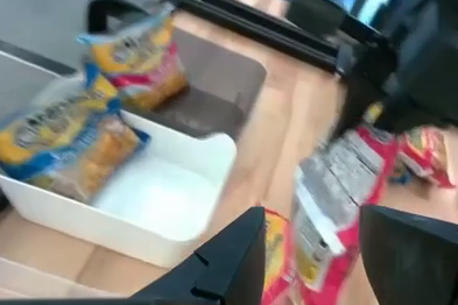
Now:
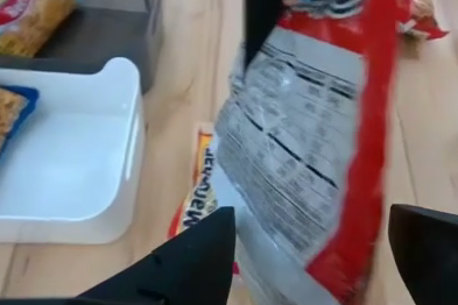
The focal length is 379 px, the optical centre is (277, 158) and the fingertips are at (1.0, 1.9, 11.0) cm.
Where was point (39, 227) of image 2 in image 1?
[137, 236]
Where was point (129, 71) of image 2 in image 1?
[228, 145]
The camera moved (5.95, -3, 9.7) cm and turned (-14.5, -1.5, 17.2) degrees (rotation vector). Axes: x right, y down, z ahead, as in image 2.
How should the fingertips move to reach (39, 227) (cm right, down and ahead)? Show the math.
In image 1: (137, 236)
Lens distortion: small
Corrected for the turn = (137, 236) rotated by (14.5, 1.5, -17.2) degrees = (166, 175)
Parallax in x = 166 - 39 = 127 px
Pixels from centre = 166 - 277 = -111 px
Depth = (focal length * move right - pixels from centre * move ahead) / parallax = (379 * 5.95 - (-111) * 9.7) / 127 = (2255.05 - (-1076.7)) / 127 = 3331.75 / 127 = 26.2 cm
Right of the camera ≈ -16.7 cm
Down from the camera ≈ 4.9 cm
Offset = (right, down, depth) - fingertips = (-16.7, 4.9, 26.2) - (1.0, 1.9, 11.0) = (-17.7, 3.0, 15.2) cm
Between the fingers? no
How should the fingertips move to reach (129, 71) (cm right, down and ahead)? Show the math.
In image 1: (228, 145)
Lens distortion: small
Corrected for the turn = (228, 145) rotated by (14.5, 1.5, -17.2) degrees = (220, 62)
Parallax in x = 220 - 129 = 91 px
Pixels from centre = 220 - 277 = -57 px
Depth = (focal length * move right - pixels from centre * move ahead) / parallax = (379 * 5.95 - (-57) * 9.7) / 91 = (2255.05 - (-552.9)) / 91 = 2807.95 / 91 = 30.9 cm
Right of the camera = (x - centre x) * depth / focal length = (129 - 277) * 30.9 / 379 = -12.1 cm
Down from the camera = (y - centre y) * depth / focal length = (71 - 158) * 30.9 / 379 = -7.1 cm
Offset = (right, down, depth) - fingertips = (-12.1, -7.1, 30.9) - (1.0, 1.9, 11.0) = (-13.1, -9.0, 19.9) cm
Between the fingers? no
